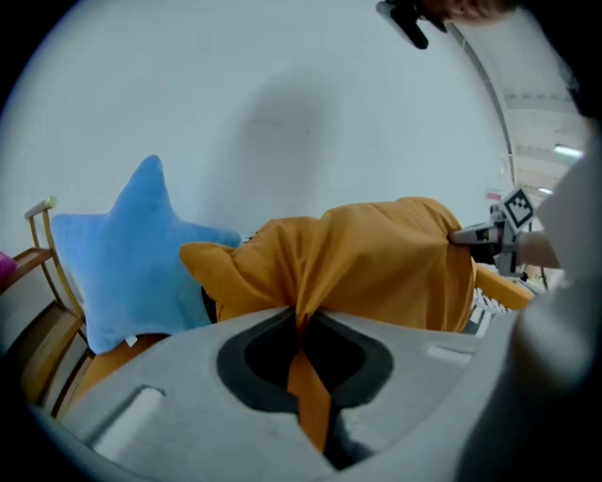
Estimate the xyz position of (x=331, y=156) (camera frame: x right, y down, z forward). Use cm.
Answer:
(8.1, -22.3, 34.5)

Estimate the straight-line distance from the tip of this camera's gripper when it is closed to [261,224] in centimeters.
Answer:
28.8

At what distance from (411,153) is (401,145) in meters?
0.065

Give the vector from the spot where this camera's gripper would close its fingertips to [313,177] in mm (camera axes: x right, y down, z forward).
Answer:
(24, -217, 244)

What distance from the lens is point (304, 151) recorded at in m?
0.324

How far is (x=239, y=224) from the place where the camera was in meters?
0.344

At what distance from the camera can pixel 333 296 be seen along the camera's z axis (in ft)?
0.318

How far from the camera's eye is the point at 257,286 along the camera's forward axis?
102mm

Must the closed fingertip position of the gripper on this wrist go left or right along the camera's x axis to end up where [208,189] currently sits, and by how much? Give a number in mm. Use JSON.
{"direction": "left", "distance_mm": 232}

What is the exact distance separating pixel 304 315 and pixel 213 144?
38.7cm

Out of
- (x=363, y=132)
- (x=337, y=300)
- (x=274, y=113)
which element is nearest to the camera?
(x=337, y=300)

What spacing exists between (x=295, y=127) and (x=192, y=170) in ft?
0.895

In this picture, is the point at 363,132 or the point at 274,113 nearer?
the point at 274,113

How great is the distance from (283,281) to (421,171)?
67.1 centimetres

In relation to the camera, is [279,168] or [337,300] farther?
[279,168]

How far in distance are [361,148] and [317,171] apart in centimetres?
16.1

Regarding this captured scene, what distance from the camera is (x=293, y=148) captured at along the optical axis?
12.43 inches

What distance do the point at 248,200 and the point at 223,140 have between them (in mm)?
159

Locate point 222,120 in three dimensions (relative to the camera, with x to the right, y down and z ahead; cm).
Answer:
(-18.5, -27.9, 25.0)

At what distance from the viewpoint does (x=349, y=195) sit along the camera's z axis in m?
0.395

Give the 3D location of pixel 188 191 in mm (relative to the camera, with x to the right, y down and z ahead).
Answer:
(-275, -117, 283)

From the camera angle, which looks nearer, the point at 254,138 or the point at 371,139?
the point at 254,138

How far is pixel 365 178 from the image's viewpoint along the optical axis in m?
0.389

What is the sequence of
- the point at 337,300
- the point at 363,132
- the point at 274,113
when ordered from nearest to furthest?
the point at 337,300
the point at 274,113
the point at 363,132

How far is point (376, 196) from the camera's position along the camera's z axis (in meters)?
0.418

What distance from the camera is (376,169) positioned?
0.389m
